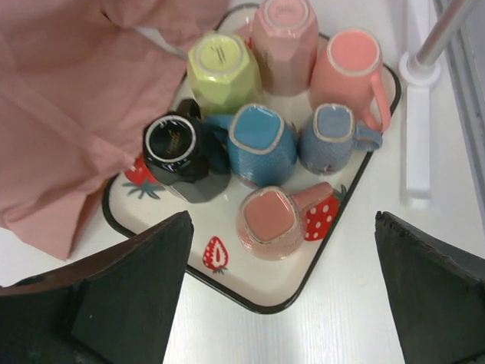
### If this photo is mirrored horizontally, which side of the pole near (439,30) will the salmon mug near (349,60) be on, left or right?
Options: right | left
right

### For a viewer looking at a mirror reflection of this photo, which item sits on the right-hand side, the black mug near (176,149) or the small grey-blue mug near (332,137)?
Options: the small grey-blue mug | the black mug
the black mug

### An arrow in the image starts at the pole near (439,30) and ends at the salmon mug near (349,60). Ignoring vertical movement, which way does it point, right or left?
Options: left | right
left

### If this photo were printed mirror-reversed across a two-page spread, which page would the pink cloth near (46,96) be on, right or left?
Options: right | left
right

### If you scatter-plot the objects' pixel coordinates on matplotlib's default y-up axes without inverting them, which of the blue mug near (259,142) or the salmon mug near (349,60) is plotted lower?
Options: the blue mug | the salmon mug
the salmon mug

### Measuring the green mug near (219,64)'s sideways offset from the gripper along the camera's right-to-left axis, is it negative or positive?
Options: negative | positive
positive

